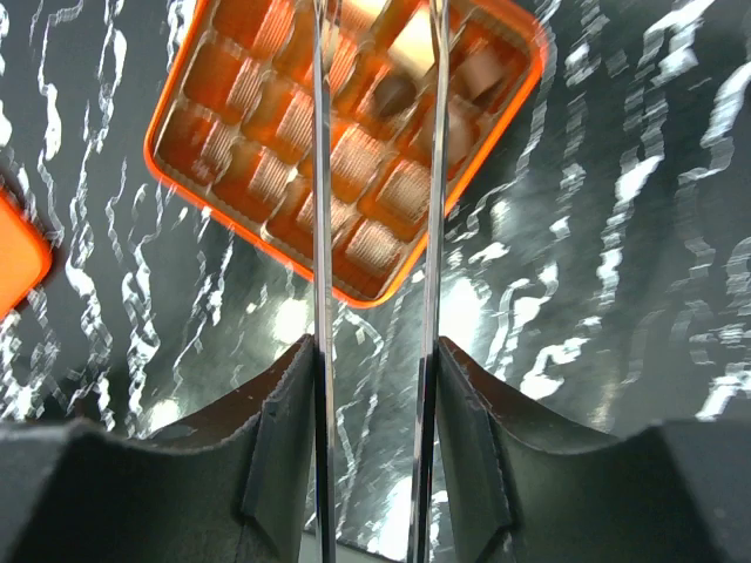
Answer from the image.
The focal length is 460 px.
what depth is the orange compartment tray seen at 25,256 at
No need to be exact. ~39 cm.
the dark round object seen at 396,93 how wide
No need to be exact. ~3 cm.
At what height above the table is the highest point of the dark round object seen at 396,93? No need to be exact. ~2 cm.
